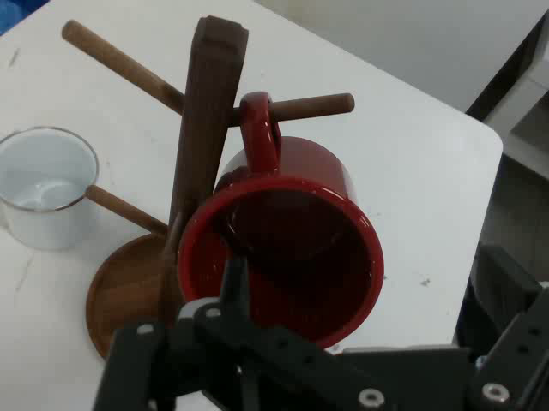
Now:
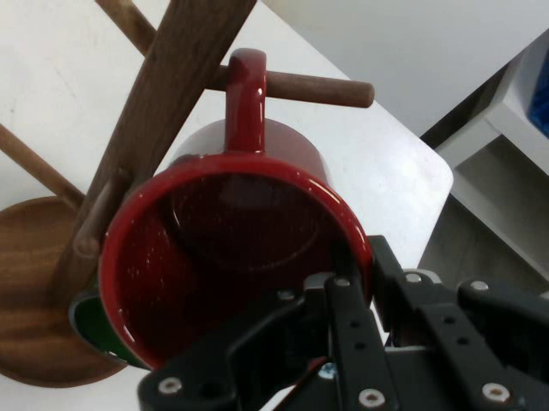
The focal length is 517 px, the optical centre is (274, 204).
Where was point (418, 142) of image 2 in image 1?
[463, 117]
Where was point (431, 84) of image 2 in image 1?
[468, 56]
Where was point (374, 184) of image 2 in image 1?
[426, 164]
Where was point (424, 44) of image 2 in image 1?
[454, 20]
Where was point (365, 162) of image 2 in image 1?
[414, 145]
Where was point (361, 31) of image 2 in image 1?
[390, 20]
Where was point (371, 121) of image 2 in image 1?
[413, 106]
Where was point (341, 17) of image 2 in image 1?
[369, 12]
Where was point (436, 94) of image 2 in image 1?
[475, 64]
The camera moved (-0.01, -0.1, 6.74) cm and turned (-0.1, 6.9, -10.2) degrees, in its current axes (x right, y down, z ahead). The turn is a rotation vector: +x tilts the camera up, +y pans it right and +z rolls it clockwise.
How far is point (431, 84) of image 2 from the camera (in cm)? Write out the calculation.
Same point in image 1: (468, 56)
Lens distortion: small
Corrected for the turn = (468, 56) rotated by (0.1, -6.9, 10.2) degrees = (422, 91)
Parallax in x = 422 − 431 = -9 px, too small to triangulate
Depth by eye ≈ 104.0 cm
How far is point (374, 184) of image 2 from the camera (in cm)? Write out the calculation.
Same point in image 1: (426, 164)
Lens distortion: small
Corrected for the turn = (426, 164) rotated by (0.1, -6.9, 10.2) degrees = (365, 186)
Parallax in x = 365 − 374 = -9 px, too small to triangulate
Depth by eye ≈ 62.3 cm
